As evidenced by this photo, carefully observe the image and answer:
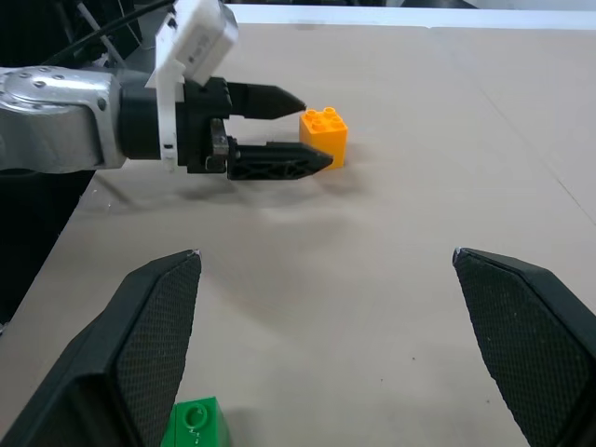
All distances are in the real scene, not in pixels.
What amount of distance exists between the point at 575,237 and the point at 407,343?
157 millimetres

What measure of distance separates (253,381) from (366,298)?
0.08 m

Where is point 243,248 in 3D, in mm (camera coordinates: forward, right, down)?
(239, -32, 16)

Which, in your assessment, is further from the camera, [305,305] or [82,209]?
[82,209]

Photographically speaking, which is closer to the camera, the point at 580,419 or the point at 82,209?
the point at 580,419

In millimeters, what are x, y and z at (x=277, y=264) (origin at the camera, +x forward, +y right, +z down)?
(229, -10, 26)

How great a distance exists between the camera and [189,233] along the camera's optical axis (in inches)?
9.77

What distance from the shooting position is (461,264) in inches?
3.80

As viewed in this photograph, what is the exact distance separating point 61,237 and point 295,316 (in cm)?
16.5

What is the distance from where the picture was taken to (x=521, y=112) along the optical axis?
0.38 m

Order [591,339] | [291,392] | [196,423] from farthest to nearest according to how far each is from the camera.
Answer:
[291,392]
[196,423]
[591,339]

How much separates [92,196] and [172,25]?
0.464 ft

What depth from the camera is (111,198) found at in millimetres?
270

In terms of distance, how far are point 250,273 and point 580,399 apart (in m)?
0.18

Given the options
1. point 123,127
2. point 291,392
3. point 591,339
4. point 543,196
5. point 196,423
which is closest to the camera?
point 591,339

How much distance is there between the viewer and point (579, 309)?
6.6 centimetres

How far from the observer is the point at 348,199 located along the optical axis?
27.4 centimetres

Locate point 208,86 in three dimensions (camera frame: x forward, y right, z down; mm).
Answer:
(224, -52, -84)

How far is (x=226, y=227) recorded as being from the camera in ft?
0.83

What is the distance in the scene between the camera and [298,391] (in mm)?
175

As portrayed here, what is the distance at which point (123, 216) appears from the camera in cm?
25.7

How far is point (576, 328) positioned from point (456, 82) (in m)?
0.44
